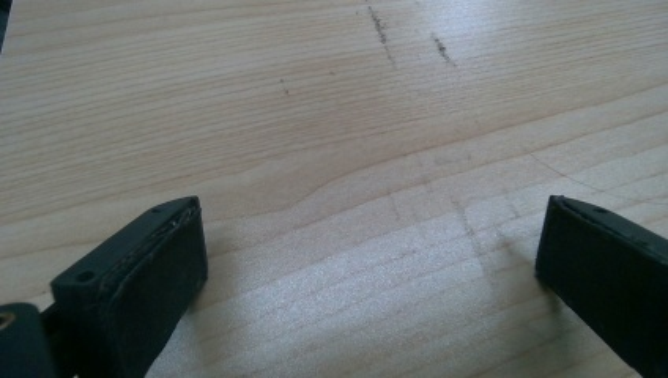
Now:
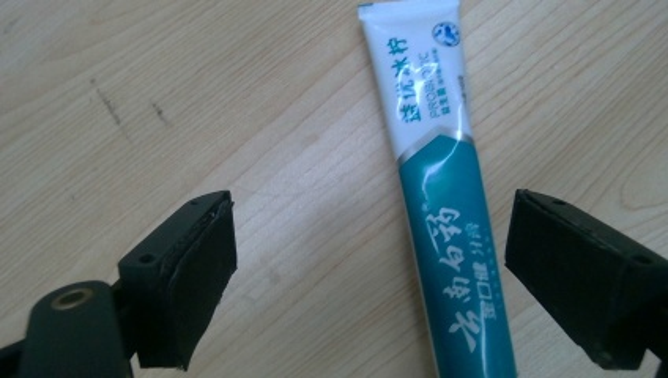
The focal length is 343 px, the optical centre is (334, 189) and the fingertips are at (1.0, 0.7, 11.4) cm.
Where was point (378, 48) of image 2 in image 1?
out of view
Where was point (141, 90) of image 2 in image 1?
[423, 23]
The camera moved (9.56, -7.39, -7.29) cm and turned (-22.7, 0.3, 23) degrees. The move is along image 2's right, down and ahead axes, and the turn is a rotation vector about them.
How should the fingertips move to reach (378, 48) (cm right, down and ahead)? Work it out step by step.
Match in image 1: out of view, so can't triangulate
Depth ~ 15.0 cm
Right of the camera = (x - centre x) * depth / focal length = (378 - 334) * 15.0 / 343 = 1.9 cm
Down from the camera = (y - centre y) * depth / focal length = (48 - 189) * 15.0 / 343 = -6.2 cm
Offset = (right, down, depth) - fingertips = (1.9, -6.2, 15.0) - (1.0, 0.7, 11.4) = (0.9, -6.9, 3.6) cm
Between the fingers? no
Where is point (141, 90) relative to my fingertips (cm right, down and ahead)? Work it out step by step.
Match in image 1: (423, 23)
Lens distortion: small
Without the rotation = (423, 23) rotated by (22.7, -0.3, -23) degrees = (321, -230)
Parallax in y = -230 - 90 = -320 px
Pixels from centre = -230 - 189 = -419 px
Depth = (focal length * move down - pixels from centre * move ahead) / parallax = (343 * (-7.39) - (-419) * (-7.29)) / (-320) = (-2534.77 - 3054.51) / (-320) = -5589.28 / (-320) = 17.5 cm
Right of the camera = (x - centre x) * depth / focal length = (141 - 334) * 17.5 / 343 = -9.8 cm
Down from the camera = (y - centre y) * depth / focal length = (90 - 189) * 17.5 / 343 = -5.1 cm
Offset = (right, down, depth) - fingertips = (-9.8, -5.1, 17.5) - (1.0, 0.7, 11.4) = (-10.8, -5.8, 6.1) cm
Between the fingers? no
